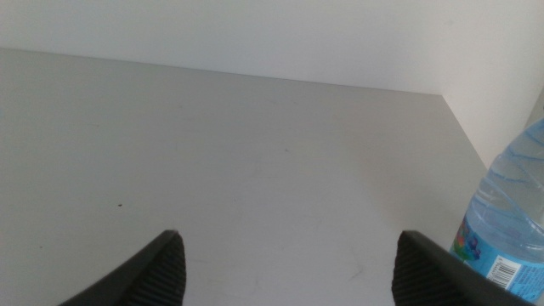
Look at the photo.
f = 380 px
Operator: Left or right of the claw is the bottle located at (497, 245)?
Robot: Right.
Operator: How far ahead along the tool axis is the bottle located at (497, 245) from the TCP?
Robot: 4.4 in.
